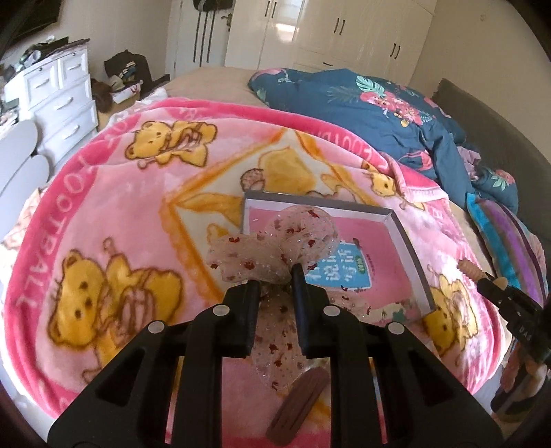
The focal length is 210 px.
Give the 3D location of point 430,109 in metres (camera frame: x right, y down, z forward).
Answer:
(0.906, -0.640, 0.864)

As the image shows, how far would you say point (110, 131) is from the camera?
1.119 feet

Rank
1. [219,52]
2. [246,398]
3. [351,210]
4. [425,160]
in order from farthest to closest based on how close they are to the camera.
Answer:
[219,52] > [425,160] > [351,210] > [246,398]

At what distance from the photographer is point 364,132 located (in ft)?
1.74

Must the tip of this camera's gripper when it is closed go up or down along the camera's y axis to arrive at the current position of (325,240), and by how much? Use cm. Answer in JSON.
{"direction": "up", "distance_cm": 2.3}

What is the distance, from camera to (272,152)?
0.49 meters

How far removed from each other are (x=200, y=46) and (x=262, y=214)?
10.526 ft

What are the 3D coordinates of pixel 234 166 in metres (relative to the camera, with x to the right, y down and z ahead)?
(-0.084, -0.109, 0.421)

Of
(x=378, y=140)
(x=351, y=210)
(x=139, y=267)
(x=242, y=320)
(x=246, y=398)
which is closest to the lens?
(x=242, y=320)

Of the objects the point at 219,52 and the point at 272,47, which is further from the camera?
the point at 219,52

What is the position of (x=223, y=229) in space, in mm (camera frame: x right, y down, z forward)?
(-80, 15, 317)

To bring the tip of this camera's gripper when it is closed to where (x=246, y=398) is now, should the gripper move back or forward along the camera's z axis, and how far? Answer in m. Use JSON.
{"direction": "forward", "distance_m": 0.038}

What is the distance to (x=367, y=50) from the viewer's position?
1.79m

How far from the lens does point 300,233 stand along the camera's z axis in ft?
0.36

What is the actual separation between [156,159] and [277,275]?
38.3cm

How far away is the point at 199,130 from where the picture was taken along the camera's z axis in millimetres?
461

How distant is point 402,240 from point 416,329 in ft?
0.58

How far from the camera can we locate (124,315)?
0.627 ft

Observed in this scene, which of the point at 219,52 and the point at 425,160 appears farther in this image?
the point at 219,52

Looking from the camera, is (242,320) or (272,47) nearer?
(242,320)

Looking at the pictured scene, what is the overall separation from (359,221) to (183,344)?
39.1 centimetres

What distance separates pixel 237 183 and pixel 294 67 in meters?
2.42

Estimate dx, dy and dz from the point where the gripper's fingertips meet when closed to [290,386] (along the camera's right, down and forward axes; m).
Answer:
(0.017, 0.152, 0.053)

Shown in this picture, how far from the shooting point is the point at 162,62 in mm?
2114

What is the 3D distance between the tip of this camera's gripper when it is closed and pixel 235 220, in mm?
217

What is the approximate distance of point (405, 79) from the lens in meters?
1.99

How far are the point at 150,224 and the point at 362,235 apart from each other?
0.37 metres
